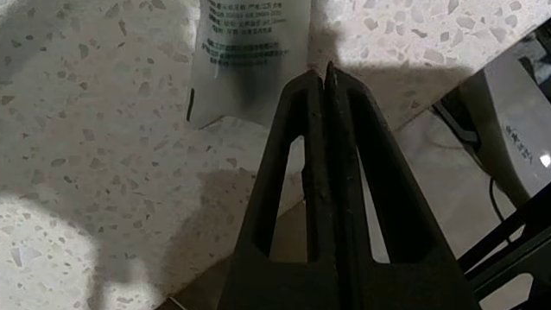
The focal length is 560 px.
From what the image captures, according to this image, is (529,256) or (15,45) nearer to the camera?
(15,45)

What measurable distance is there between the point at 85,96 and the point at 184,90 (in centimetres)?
3.0

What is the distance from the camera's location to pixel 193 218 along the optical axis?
0.191 metres

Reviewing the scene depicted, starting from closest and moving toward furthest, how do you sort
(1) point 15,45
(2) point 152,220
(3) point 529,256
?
(1) point 15,45
(2) point 152,220
(3) point 529,256

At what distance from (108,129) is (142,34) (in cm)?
3.3

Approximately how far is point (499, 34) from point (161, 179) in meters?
0.114

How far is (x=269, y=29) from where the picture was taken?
0.148 meters

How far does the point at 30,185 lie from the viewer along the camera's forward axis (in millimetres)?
185

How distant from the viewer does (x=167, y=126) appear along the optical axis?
0.176m

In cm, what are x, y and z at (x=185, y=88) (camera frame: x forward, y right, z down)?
(17.1, -2.7, -2.0)

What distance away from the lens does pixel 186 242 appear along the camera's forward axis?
19.5 cm

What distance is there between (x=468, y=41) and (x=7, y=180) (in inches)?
5.96

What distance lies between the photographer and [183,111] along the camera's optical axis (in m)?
0.174

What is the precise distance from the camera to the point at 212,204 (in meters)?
0.188

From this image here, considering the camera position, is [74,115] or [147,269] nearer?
[74,115]

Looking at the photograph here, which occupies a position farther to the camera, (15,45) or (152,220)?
(152,220)

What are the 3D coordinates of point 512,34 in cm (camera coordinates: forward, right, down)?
(16.4, 7.0, -3.6)

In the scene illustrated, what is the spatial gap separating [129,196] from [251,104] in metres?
0.058

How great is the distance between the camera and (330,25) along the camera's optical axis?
163 mm

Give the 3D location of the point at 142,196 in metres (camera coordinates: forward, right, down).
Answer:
(0.187, -0.044, 0.013)

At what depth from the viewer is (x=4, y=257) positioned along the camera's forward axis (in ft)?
0.646

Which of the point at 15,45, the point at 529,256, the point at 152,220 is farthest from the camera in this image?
the point at 529,256
